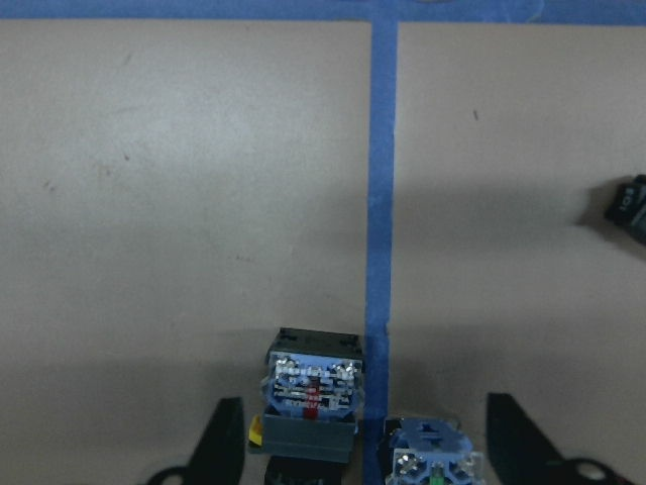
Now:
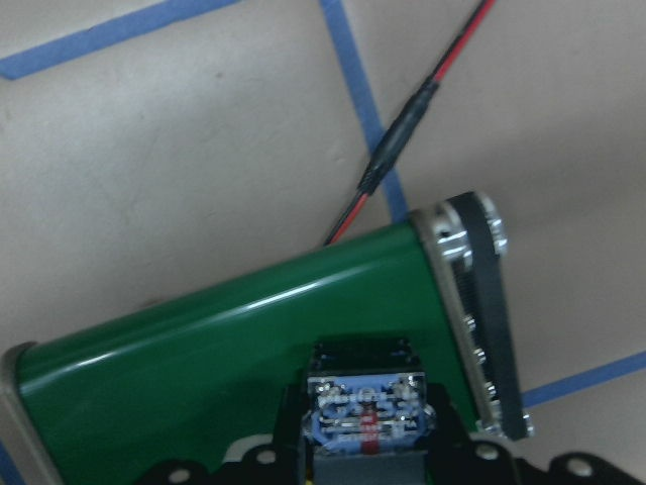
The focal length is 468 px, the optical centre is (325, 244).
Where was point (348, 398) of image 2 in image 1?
moved
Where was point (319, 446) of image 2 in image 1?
moved
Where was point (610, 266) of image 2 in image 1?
out of view
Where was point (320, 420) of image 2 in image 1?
moved
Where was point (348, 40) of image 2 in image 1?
out of view
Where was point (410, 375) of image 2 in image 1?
moved
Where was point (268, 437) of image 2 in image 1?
on the gripper
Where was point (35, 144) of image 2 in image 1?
out of view
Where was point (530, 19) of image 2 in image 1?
out of view
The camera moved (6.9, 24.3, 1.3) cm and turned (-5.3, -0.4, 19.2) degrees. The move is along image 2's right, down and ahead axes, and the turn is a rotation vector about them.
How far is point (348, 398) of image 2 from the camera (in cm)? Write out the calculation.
Match in image 1: it moved, so can't triangulate
Estimated depth ≈ 14.0 cm
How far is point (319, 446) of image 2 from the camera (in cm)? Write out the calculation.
Match in image 1: it moved, so can't triangulate
Estimated depth ≈ 13.7 cm
